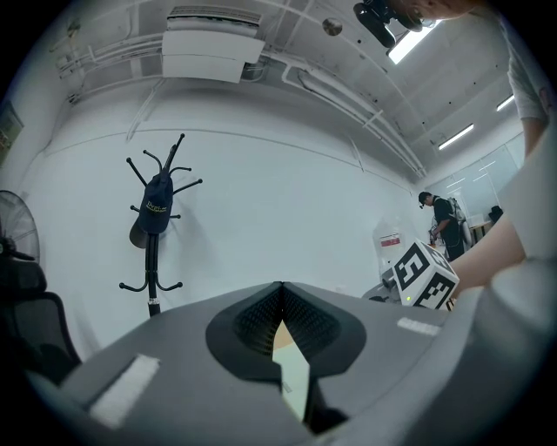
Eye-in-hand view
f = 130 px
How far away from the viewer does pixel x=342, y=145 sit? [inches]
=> 62.1 inches
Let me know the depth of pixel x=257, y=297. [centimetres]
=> 8.4 centimetres
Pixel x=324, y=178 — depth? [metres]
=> 1.173 metres
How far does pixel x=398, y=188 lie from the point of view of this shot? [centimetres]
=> 206.1 centimetres
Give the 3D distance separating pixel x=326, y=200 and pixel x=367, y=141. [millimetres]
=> 2261 millimetres
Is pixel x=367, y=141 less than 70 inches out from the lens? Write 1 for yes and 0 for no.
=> 0
